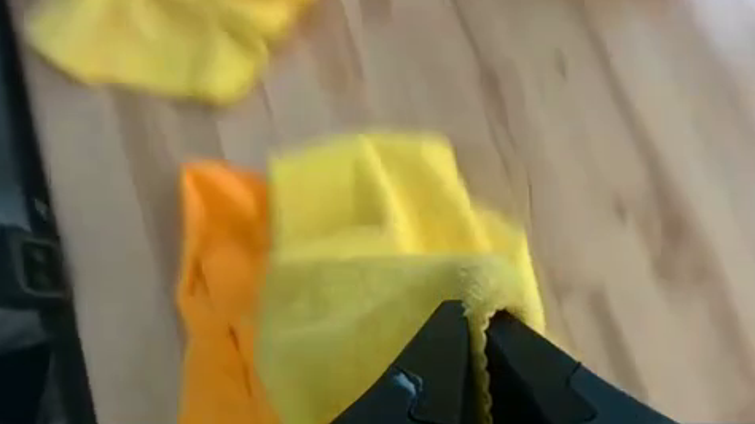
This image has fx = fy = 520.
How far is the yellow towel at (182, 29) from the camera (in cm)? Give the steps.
True size ~ 21.4 cm
Edge pixels: (27, 29), (287, 29)
Size in pixels = 287 - 27 = 260 px
Depth = focal length * true size / size in pixels = 520 * 21.4 / 260 = 42.8 cm
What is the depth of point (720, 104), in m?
0.471
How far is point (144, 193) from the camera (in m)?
0.424
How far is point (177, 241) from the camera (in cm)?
41.7
